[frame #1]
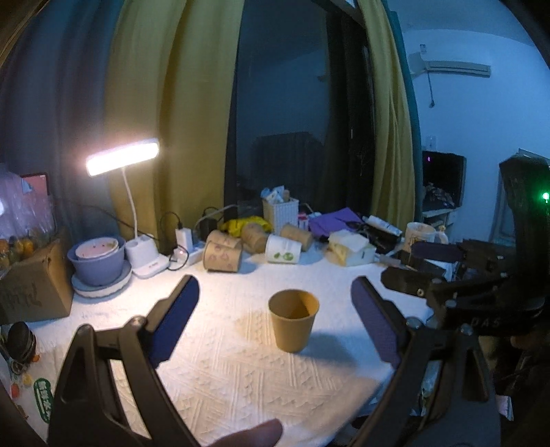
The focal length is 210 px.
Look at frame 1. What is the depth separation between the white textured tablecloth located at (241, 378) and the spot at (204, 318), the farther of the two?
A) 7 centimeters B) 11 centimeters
B
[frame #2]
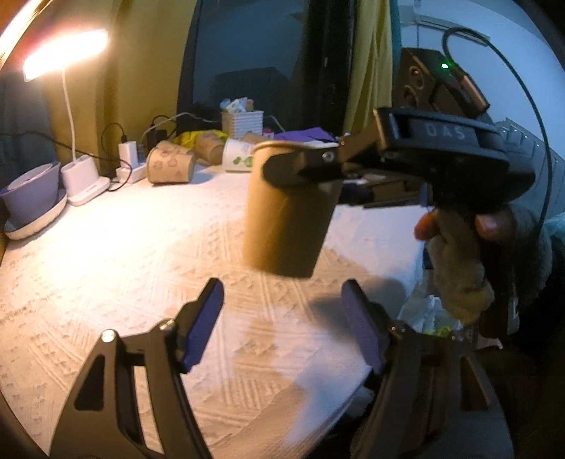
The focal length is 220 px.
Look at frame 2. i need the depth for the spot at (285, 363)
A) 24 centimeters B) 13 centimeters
B
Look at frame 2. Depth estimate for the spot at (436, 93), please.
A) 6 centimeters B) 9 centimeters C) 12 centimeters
B
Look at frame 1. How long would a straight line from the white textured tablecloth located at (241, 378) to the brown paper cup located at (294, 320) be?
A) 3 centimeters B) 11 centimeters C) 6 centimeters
B
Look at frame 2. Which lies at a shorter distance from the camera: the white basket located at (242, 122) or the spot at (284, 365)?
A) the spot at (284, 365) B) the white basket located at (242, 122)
A
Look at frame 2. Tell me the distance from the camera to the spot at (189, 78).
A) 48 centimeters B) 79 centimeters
A
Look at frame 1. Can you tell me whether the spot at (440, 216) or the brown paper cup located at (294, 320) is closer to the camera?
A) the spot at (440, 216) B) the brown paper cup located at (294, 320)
B
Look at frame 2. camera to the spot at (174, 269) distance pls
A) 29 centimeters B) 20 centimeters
B
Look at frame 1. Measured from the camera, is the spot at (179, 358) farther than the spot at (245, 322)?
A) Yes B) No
B
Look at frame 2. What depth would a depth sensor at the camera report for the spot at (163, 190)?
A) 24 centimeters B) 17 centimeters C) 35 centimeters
C
